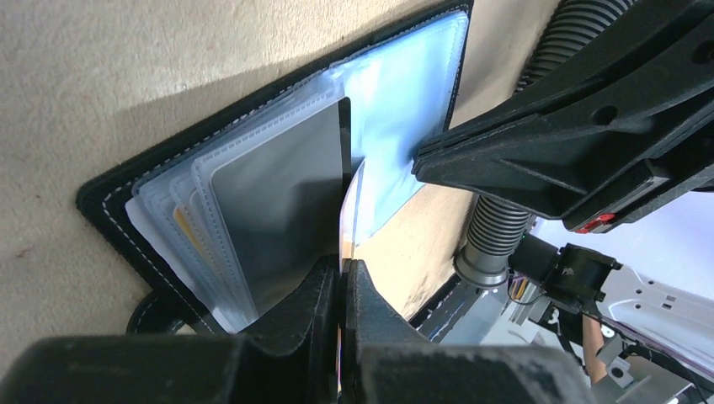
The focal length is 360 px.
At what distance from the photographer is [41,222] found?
0.265 ft

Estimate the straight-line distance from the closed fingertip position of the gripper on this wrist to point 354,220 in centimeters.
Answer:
2.6

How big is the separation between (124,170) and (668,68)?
0.176 metres

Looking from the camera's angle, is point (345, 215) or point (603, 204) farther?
point (603, 204)

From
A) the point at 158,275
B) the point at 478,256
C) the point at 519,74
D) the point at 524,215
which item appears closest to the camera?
the point at 158,275

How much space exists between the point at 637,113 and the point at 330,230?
0.406ft

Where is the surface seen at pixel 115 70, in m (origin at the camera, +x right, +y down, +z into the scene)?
(-0.053, -0.029, 0.078)

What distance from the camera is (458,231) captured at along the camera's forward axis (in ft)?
1.133

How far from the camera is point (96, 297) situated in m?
0.099

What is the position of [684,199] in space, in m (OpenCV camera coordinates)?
(0.564, -0.006, 0.626)

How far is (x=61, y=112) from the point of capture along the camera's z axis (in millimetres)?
74

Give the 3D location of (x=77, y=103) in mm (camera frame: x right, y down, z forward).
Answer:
(-60, -21, 76)

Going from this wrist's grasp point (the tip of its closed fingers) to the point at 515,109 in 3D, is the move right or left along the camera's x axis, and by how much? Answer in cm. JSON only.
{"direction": "right", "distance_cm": 7.7}

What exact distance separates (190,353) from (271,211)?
87 mm

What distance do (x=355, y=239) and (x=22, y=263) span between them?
0.405ft

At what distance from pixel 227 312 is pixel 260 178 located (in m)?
0.055

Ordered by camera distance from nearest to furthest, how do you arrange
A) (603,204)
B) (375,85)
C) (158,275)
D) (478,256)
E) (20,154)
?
(20,154) → (158,275) → (375,85) → (603,204) → (478,256)

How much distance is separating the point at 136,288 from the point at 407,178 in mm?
132

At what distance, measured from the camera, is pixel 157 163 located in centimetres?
9.1

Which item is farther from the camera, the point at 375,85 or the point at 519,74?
the point at 519,74

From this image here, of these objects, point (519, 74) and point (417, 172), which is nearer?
point (417, 172)

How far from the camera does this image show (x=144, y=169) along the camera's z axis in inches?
3.50

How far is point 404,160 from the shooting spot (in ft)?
0.591

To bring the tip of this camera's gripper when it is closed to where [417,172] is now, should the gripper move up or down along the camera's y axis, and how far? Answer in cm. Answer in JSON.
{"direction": "up", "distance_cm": 4.0}

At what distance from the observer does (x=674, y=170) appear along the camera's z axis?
15.1 cm

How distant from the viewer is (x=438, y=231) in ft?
0.977

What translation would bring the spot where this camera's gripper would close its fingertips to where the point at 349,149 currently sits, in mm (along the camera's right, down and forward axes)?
(3, -44, -14)
